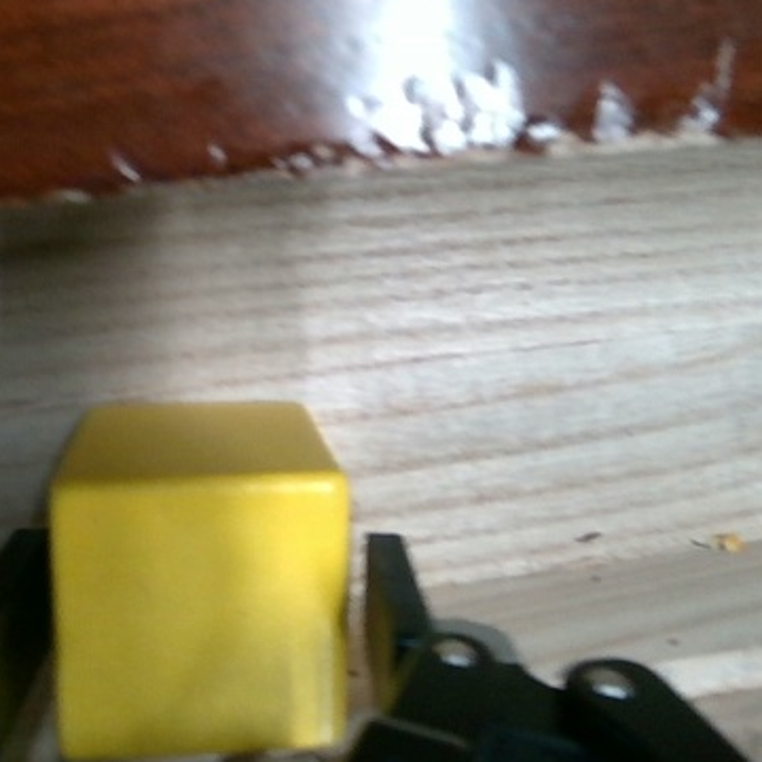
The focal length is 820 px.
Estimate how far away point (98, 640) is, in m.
0.133
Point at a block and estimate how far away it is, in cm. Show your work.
Position in the image: (195, 581)
Edges: (52, 584), (348, 580)
Size in the image = √((348 - 52)² + (584 - 580)²) = 296 px
Physical size ≈ 4.9 cm
Depth = focal length × physical size / size in the image = 820 × 4.9 / 296 = 13.6 cm
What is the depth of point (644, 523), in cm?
19.4
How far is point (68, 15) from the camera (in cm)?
8.8
